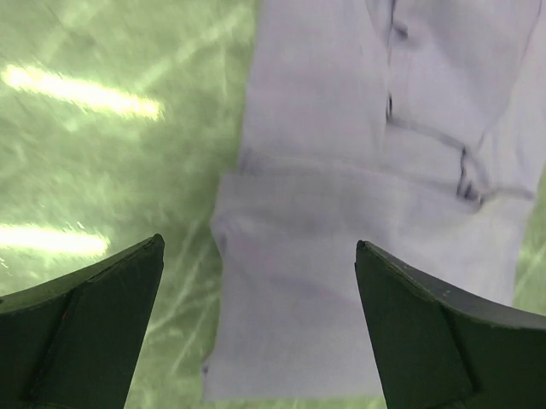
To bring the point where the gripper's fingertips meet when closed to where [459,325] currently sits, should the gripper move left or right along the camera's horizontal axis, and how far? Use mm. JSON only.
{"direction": "right", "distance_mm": 44}

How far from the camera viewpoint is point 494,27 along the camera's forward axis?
25.8 cm

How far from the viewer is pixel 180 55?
7.60 inches

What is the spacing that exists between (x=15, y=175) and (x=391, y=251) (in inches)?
10.02

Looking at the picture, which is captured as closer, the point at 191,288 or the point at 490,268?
the point at 191,288

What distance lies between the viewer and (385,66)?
0.235m

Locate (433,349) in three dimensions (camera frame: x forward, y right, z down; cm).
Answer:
(7.7, 3.8, 3.3)

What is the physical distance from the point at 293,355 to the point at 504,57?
0.954ft

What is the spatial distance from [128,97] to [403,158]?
194 mm

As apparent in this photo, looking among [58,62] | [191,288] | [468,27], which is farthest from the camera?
[468,27]

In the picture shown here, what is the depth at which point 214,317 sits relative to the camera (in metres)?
0.229

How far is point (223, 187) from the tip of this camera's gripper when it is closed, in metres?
0.076

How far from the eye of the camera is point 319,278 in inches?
9.82

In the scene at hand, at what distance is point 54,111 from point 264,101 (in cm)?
11.9

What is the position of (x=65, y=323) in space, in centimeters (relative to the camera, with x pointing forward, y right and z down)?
(8.0, -5.0, 2.8)

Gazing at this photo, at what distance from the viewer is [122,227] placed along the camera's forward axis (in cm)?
20.0

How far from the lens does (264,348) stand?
246 millimetres

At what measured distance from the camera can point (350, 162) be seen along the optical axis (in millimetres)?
240

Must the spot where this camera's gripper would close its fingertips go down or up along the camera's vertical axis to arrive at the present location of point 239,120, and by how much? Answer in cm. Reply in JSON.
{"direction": "up", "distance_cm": 7.2}

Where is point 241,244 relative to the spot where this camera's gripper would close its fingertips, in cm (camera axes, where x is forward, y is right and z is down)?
(7.6, -1.5, 0.8)

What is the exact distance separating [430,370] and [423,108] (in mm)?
220

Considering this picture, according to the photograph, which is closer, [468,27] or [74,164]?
[74,164]

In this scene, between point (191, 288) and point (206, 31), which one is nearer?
point (206, 31)

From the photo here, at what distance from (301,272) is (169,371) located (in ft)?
0.372

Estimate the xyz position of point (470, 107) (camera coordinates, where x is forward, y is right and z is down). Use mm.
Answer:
(264, 159, -79)

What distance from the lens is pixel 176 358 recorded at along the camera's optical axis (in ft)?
0.741

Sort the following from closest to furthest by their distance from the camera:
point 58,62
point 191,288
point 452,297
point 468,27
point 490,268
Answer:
1. point 452,297
2. point 58,62
3. point 191,288
4. point 468,27
5. point 490,268
